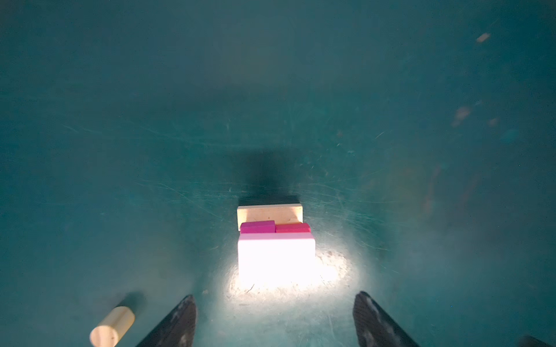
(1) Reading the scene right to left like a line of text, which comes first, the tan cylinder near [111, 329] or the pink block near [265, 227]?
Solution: The pink block
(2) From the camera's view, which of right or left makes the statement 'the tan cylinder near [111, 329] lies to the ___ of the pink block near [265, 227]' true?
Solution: Left
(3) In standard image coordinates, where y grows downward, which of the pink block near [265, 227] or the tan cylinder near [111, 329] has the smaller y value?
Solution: The pink block
